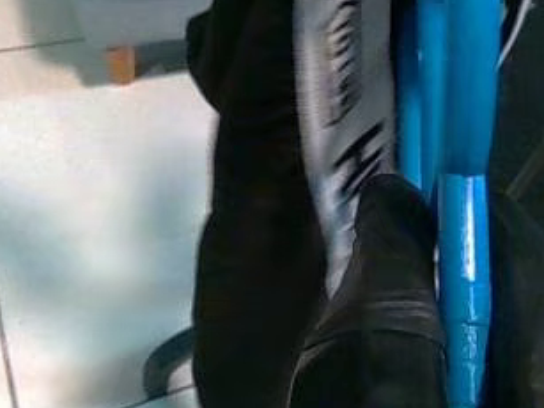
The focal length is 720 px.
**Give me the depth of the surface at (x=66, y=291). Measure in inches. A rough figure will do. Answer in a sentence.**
The z-distance from the camera to the surface at (x=66, y=291) is 35 inches.

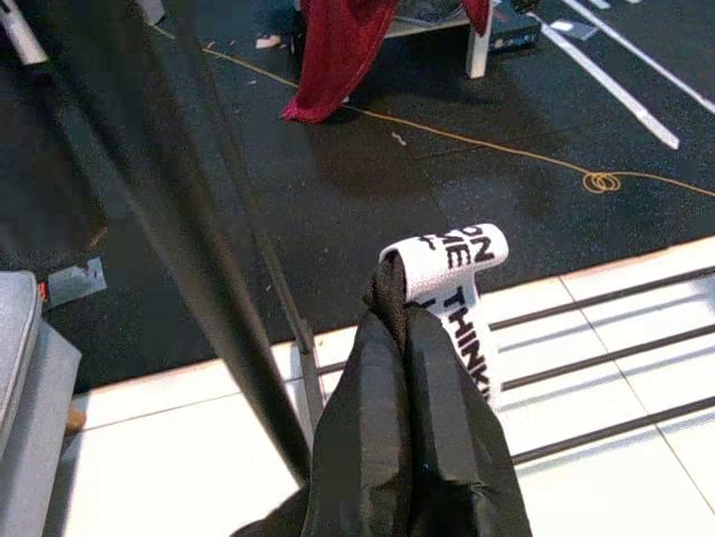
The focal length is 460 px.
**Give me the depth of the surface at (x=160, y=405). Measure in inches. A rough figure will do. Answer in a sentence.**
The z-distance from the camera to the surface at (x=160, y=405) is 32 inches.

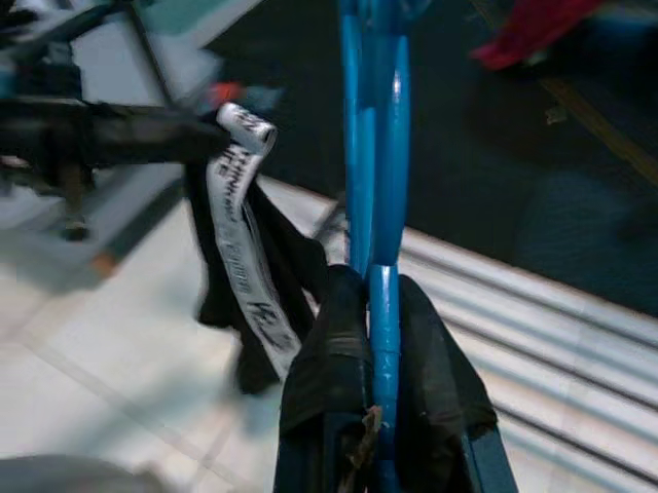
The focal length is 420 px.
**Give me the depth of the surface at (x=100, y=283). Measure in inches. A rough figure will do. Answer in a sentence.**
The z-distance from the camera to the surface at (x=100, y=283) is 37 inches.

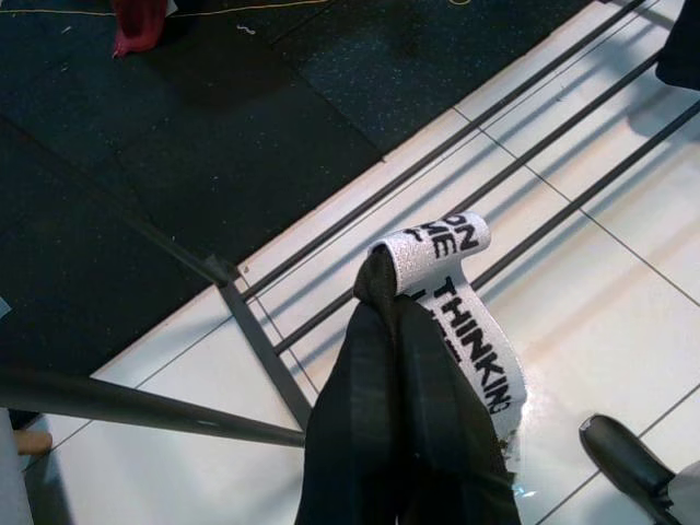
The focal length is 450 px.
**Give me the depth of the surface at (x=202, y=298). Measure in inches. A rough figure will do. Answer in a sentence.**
The z-distance from the camera to the surface at (x=202, y=298) is 32 inches.

